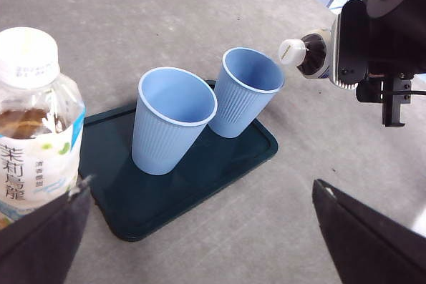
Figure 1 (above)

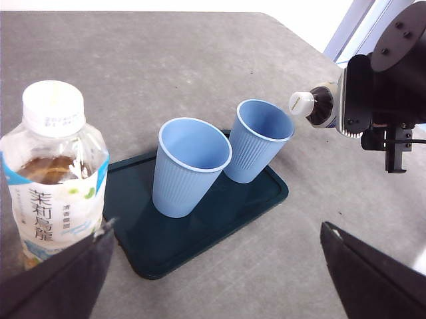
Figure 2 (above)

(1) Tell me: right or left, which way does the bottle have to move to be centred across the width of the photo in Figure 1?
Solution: right
